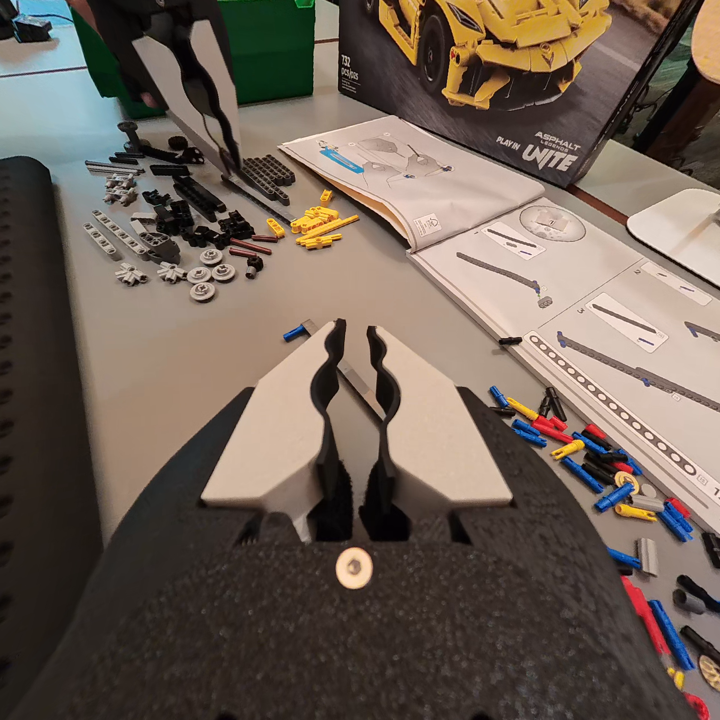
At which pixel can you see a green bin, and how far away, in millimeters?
(272, 51), 411 millimeters

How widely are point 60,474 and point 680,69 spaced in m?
2.949

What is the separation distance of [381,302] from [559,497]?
20.1cm

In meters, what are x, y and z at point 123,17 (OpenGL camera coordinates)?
(-0.170, 0.246, -0.217)

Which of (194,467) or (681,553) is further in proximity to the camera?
(681,553)

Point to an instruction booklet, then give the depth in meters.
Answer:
[428,186], 0.317 meters

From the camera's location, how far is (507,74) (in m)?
0.329

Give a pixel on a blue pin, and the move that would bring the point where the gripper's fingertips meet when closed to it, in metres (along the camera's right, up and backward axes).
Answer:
[293, 333], offset (-0.048, 0.004, -0.068)

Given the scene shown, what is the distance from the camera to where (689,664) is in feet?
0.435

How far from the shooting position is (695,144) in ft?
6.411

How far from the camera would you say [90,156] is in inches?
13.72

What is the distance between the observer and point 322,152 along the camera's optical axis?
0.374 meters

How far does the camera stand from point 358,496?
0.169m

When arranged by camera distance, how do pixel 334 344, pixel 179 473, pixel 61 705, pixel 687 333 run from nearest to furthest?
pixel 61 705
pixel 179 473
pixel 334 344
pixel 687 333

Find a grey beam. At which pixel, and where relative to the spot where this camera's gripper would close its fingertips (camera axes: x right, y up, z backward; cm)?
(354,380), offset (-0.3, -2.9, -4.9)

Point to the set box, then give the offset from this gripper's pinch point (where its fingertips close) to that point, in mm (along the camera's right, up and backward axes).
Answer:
[506, 77], offset (161, 294, -178)

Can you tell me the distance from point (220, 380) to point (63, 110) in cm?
50.9

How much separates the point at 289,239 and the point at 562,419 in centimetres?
26.6

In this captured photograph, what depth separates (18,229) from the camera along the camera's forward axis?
0.244m

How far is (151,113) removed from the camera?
0.406 metres

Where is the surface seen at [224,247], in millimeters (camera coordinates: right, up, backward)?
(-124, 103, -276)

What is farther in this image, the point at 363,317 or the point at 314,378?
the point at 363,317
